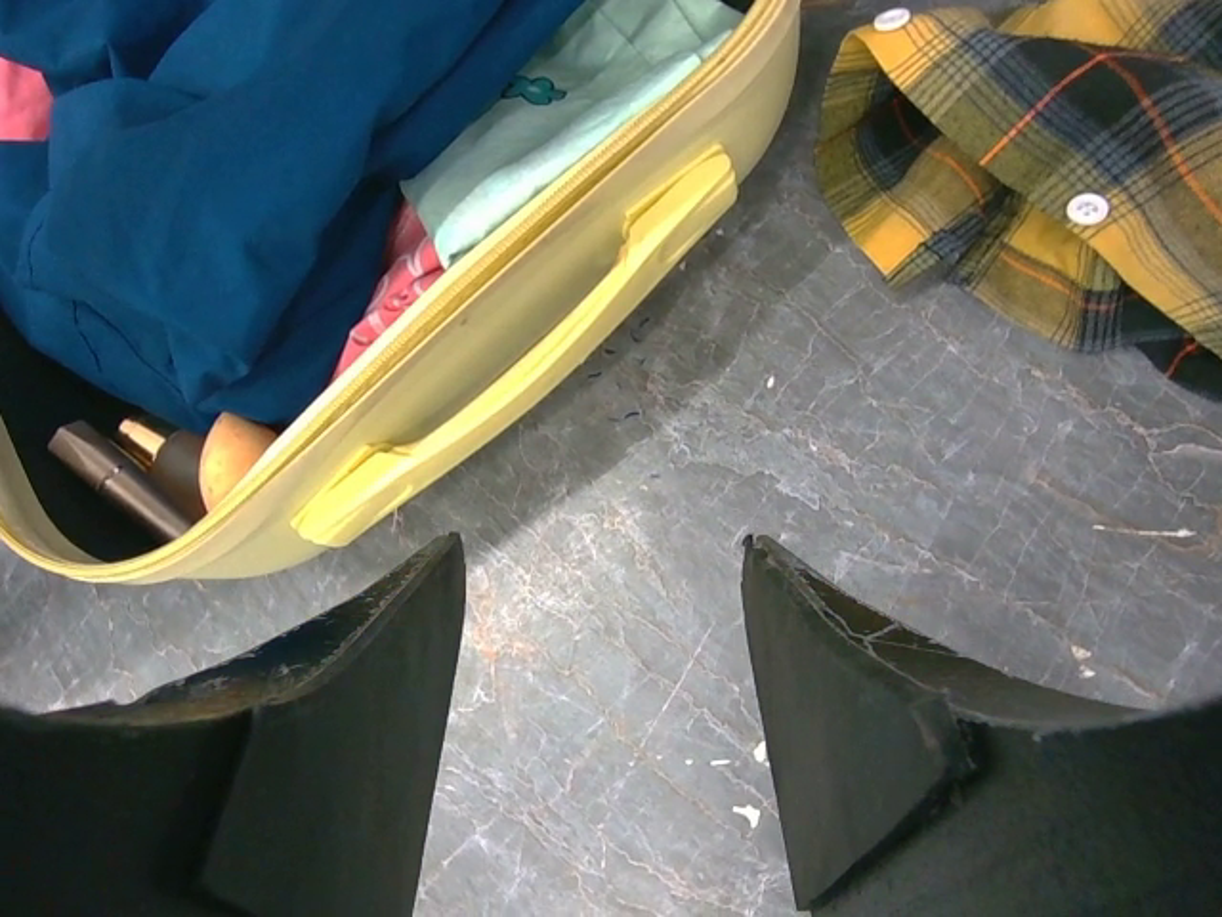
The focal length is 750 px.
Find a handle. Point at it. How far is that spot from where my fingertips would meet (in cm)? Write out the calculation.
Where the fingertips would meet: pixel (601, 545), depth ~ 14.9 cm
Handle: pixel (669, 224), depth ~ 27.5 cm
Ahead = object depth - fingertip depth = 27.5 - 14.9 = 12.6 cm
Right of the fingertips ~ 2.3 cm
Down from the fingertips ~ -10.4 cm
Straight-line distance = sqrt(ahead**2 + right**2 + down**2) = sqrt(12.6**2 + 2.3**2 + (-10.4)**2) = 16.5 cm
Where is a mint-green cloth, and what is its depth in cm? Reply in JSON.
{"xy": [621, 52], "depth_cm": 31.3}
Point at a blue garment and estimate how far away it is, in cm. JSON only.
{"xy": [197, 220], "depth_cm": 23.4}
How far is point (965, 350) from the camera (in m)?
0.317
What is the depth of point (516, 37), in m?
0.253
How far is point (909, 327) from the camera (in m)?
0.325
